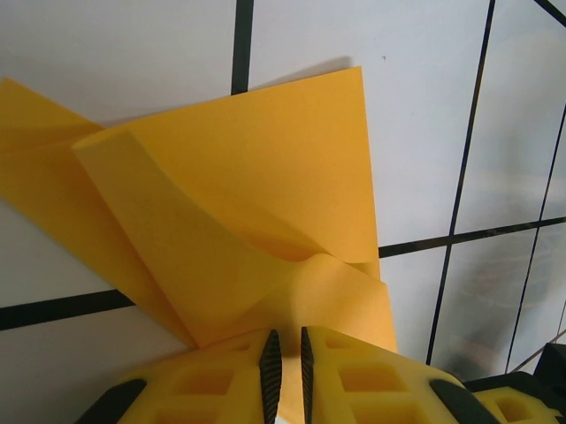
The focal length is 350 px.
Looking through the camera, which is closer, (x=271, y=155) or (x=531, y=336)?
(x=271, y=155)

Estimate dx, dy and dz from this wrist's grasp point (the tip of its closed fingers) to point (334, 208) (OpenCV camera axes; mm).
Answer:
(13, -36, 1)

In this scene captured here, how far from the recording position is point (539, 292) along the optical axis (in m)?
0.226

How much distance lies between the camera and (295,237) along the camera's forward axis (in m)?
0.089

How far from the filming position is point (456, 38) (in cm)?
11.5

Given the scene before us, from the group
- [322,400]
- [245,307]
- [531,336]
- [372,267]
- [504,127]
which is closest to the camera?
[322,400]

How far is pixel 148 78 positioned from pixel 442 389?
0.076 metres

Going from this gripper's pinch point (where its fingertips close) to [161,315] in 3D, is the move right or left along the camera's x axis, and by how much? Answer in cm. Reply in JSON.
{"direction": "left", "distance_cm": 2.6}

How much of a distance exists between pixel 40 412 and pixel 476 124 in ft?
0.508

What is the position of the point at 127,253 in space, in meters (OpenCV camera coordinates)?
(-0.029, 0.008, 0.066)

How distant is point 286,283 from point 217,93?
47 mm

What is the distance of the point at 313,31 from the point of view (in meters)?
0.081

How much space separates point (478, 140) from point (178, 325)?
13.0cm

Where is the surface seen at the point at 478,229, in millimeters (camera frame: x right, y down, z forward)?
(87, 7, 153)

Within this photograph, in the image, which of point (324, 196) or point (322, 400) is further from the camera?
point (324, 196)

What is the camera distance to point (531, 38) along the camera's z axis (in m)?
0.147

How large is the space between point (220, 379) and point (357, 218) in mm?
56

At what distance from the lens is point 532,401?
137mm

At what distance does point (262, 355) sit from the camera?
7.4 cm

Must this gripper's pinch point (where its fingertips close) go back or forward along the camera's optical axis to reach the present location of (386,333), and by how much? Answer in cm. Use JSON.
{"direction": "forward", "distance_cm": 2.6}

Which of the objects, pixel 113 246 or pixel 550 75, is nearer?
pixel 113 246

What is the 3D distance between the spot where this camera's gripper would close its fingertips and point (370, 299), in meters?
0.032

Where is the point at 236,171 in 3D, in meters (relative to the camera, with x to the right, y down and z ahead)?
(-0.010, -0.009, 0.075)

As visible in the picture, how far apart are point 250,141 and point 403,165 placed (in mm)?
58

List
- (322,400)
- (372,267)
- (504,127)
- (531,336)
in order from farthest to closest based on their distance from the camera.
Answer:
(531,336), (504,127), (372,267), (322,400)

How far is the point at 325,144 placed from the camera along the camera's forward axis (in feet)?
0.291

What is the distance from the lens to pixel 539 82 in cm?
16.0
